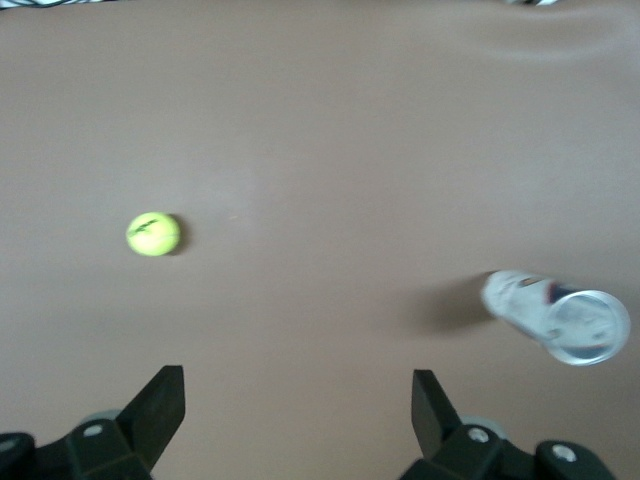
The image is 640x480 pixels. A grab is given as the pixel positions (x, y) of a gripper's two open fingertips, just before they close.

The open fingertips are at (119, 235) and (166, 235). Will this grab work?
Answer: No

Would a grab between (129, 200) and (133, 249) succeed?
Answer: No

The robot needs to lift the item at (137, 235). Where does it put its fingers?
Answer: [[154, 207], [158, 261]]

